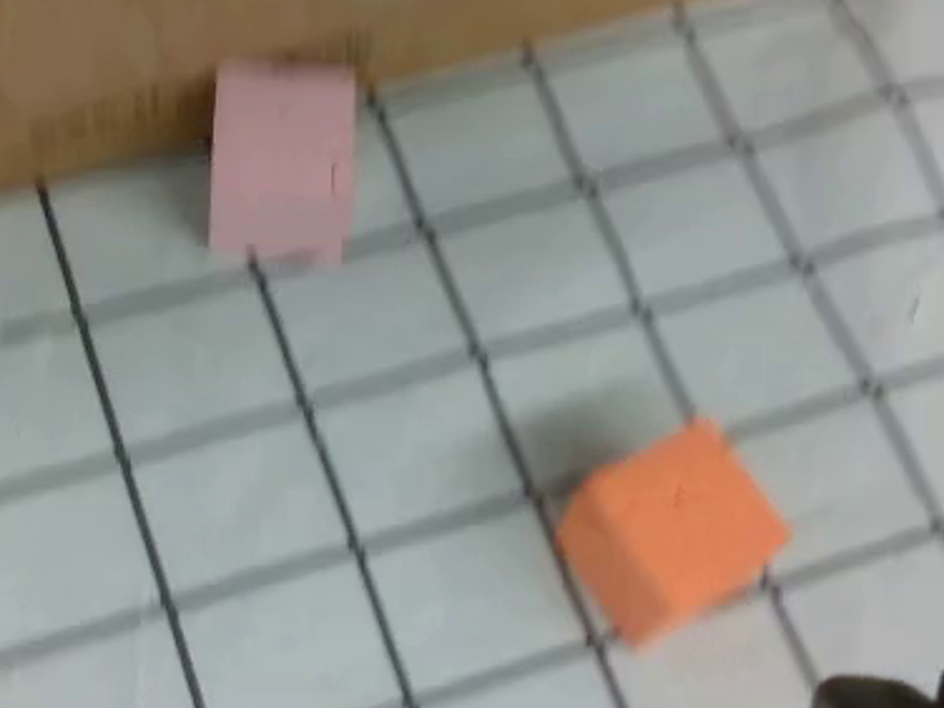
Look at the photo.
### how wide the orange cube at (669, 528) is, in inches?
About 1.8 in.

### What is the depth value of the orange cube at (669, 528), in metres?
Approximately 0.341 m.

